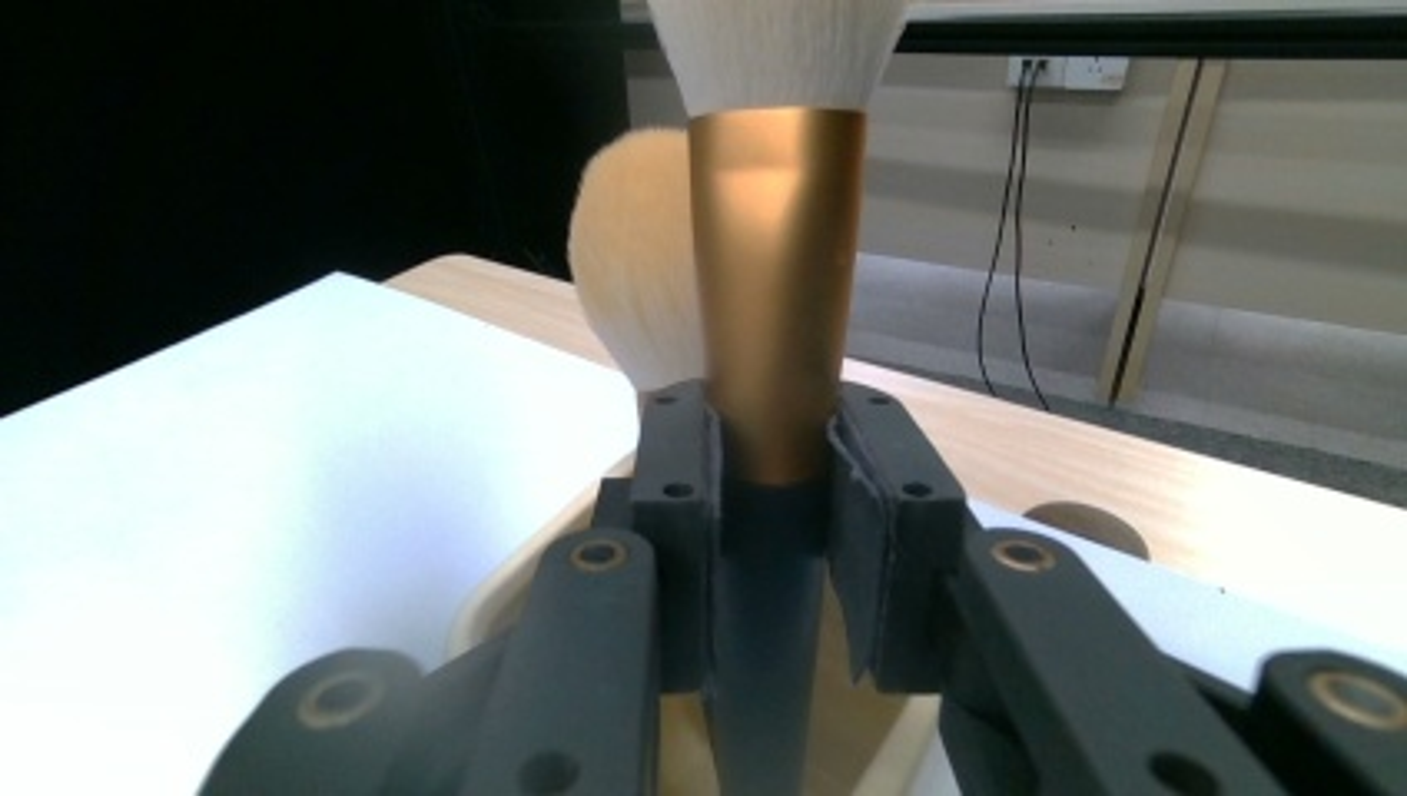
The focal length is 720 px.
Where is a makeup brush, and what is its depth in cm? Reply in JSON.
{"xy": [632, 233], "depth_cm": 11.8}
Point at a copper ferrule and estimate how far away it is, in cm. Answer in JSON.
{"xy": [774, 157], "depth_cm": 8.1}
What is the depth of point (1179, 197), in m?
1.141
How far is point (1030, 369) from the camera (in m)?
1.445
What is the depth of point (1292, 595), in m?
0.265
